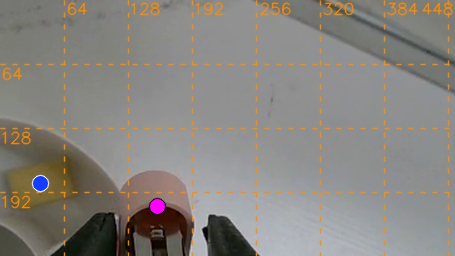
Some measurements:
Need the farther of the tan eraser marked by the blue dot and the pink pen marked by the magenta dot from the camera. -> The tan eraser
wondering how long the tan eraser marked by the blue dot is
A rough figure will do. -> 3 cm
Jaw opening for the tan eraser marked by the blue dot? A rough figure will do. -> 2 cm
